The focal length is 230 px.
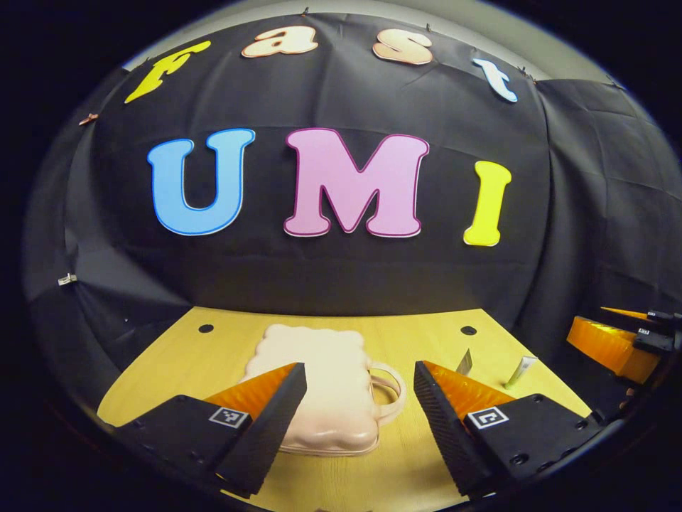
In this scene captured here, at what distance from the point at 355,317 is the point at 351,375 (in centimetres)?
43.4

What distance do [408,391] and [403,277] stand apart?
37.1 centimetres

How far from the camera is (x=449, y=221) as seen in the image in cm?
59.3

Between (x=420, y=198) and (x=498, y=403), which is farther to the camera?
(x=420, y=198)

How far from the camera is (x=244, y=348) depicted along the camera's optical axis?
0.560 meters

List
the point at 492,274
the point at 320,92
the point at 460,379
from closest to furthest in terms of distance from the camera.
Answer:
the point at 460,379, the point at 320,92, the point at 492,274

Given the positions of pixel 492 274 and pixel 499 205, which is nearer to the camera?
pixel 499 205

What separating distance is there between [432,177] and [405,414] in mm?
658

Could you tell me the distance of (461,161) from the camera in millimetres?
539

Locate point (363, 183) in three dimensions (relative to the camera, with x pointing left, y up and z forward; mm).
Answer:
(-53, 207, 541)

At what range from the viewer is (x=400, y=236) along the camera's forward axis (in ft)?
1.960

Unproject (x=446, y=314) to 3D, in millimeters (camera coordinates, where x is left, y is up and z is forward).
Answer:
(-379, -242, 736)

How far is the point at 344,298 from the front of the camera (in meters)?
0.691

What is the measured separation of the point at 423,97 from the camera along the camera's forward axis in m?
0.476

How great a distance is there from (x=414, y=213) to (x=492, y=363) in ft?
1.729

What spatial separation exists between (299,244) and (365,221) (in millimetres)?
186

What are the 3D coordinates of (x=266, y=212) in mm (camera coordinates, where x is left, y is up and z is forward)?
(190, 124, 548)

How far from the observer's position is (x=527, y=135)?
20.10 inches

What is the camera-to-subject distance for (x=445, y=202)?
574 millimetres

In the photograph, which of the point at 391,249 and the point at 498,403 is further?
the point at 391,249

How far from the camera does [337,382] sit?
0.959 ft

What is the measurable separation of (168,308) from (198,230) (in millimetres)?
442

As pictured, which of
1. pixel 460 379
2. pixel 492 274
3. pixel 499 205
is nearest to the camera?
pixel 460 379
